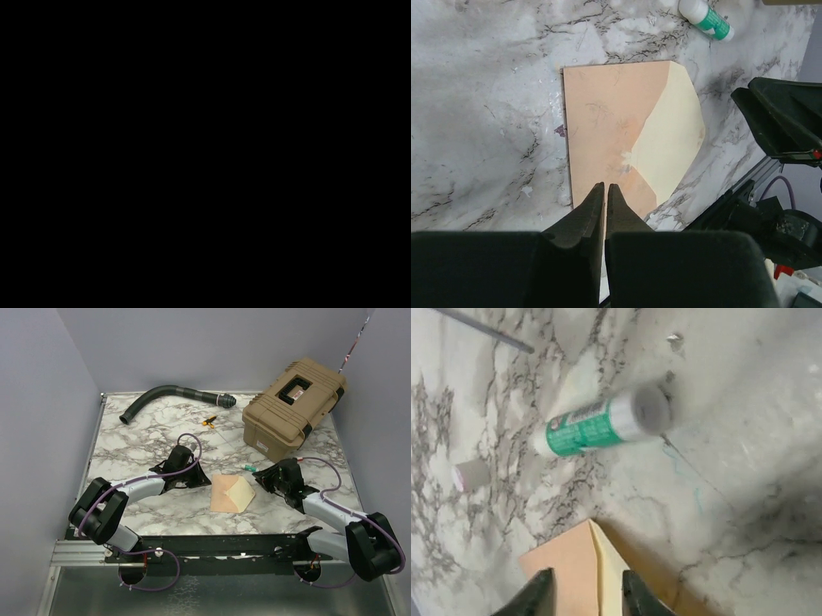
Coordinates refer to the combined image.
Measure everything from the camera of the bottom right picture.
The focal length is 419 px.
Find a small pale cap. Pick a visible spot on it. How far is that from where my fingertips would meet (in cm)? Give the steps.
Where the fingertips would meet: at (589, 580), depth: about 14.9 cm
Small pale cap: at (473, 475), depth: about 29.6 cm
Ahead = object depth - fingertip depth = 29.6 - 14.9 = 14.7 cm
Right of the fingertips: about -8.8 cm
Down from the fingertips: about -5.4 cm
Straight-line distance = sqrt(ahead^2 + right^2 + down^2) = sqrt(14.7^2 + (-8.8)^2 + (-5.4)^2) = 18.0 cm
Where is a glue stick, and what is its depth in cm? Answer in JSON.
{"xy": [604, 423], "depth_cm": 15.9}
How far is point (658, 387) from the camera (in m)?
0.16
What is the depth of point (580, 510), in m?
0.23
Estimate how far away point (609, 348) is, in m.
0.17
